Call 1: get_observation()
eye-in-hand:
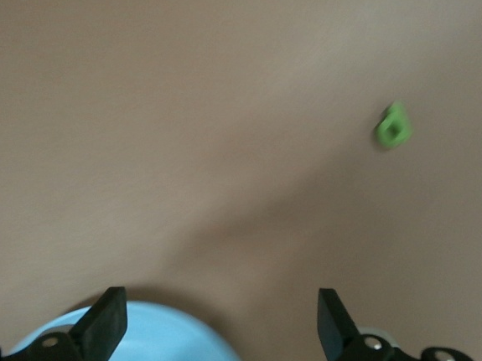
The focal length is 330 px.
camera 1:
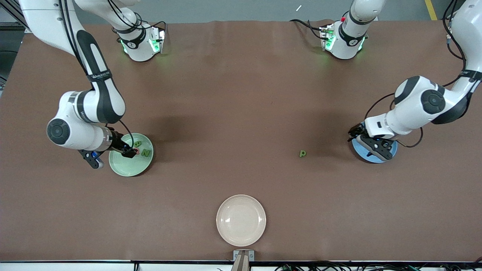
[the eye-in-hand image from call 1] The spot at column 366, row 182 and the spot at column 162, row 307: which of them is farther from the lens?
Looks like the spot at column 366, row 182.
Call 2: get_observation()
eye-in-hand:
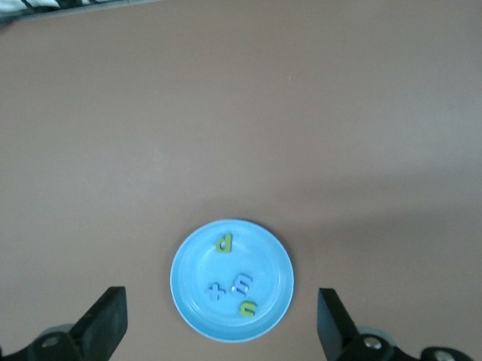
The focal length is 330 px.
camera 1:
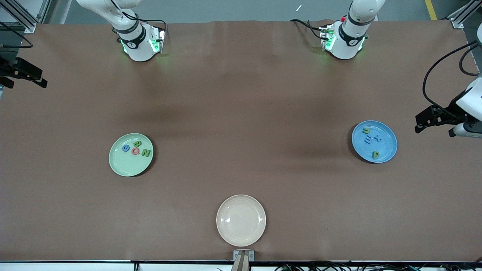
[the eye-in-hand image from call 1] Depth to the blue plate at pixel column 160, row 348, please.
Looks like 259mm.
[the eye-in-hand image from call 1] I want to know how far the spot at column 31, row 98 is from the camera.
261mm, roughly.
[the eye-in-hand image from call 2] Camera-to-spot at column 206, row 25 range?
Close to 551mm.
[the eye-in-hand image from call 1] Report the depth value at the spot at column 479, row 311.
Around 283mm.
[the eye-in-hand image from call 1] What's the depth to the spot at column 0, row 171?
Maybe 258mm.
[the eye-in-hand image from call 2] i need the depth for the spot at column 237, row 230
Roughly 537mm.
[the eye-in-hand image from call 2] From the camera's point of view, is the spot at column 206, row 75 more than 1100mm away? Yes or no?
no
